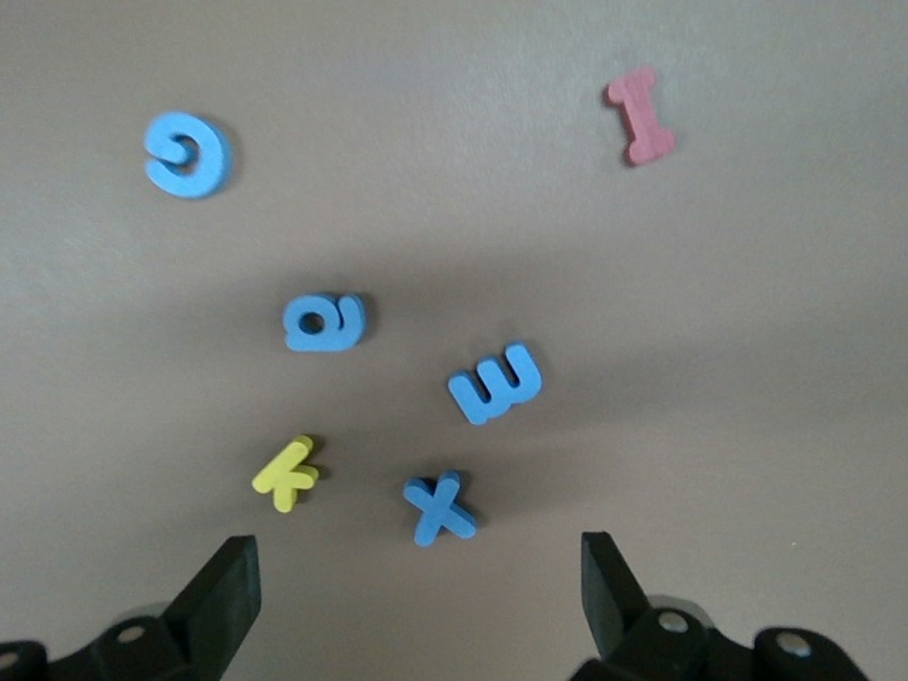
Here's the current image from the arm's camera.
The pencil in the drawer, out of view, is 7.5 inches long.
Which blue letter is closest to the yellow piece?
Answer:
The blue X-shaped letter is next to the yellow piece.
The gripper tips — how far from the yellow letter seen at (287, 473), in centimeters? Number only.
Answer:
10.9
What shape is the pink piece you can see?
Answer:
It is shaped like a capital letter I, with a straight bar and a wider piece at each end.
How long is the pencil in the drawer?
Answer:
The pencil in the drawer is 7.5 inches long.
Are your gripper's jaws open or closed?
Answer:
Open, with a gap between them
